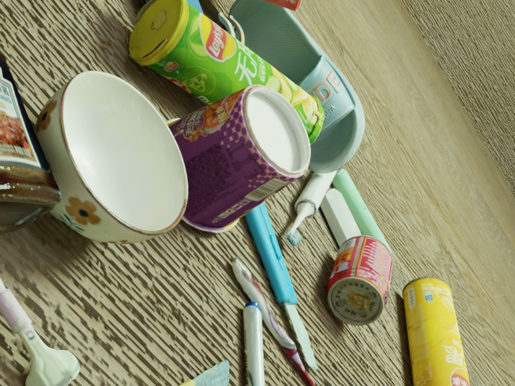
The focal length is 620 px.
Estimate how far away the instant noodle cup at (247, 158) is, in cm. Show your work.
Opposite edges: (184, 212), (310, 153)
Actual size parallel to the image plane ~ 11.7 cm
Size in pixels = sqrt((310 - 184)**2 + (212 - 153)**2) = 139 px
Depth = focal length * actual size / size in pixels = 620 * 11.7 / 139 = 52.2 cm
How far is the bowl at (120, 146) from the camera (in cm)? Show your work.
Opposite edges: (105, 72), (105, 242)
Actual size parallel to the image plane ~ 11.0 cm
Size in pixels = 242 - 72 = 170 px
Depth = focal length * actual size / size in pixels = 620 * 11.0 / 170 = 40.1 cm
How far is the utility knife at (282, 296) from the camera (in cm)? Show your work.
Opposite edges: (255, 207), (310, 368)
Actual size parallel to the image plane ~ 16.5 cm
Size in pixels = sqrt((310 - 255)**2 + (368 - 207)**2) = 170 px
Depth = focal length * actual size / size in pixels = 620 * 16.5 / 170 = 60.2 cm
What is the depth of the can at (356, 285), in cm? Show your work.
Opposite edges: (360, 235), (360, 325)
Actual size parallel to the image plane ~ 10.1 cm
Size in pixels = 325 - 235 = 90 px
Depth = focal length * actual size / size in pixels = 620 * 10.1 / 90 = 69.6 cm
